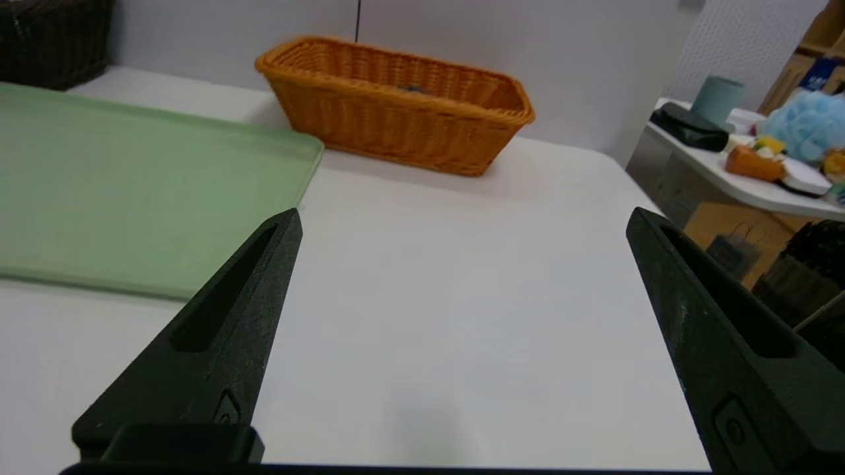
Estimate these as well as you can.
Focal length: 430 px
> how long is the thing, the orange basket at pixel 396,125
Answer in a sentence.
Judging from the image, the orange basket at pixel 396,125 is about 258 mm long.
> Estimate how far from the lens the orange basket at pixel 396,125 is. Answer in a sentence.
Relative to the camera, the orange basket at pixel 396,125 sits at a depth of 438 mm.
